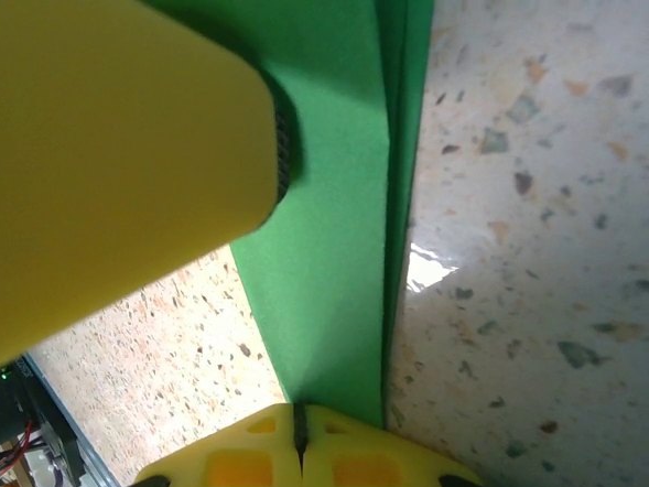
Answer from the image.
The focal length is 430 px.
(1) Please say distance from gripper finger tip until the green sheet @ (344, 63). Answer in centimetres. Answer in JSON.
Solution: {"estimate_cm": 7.2}
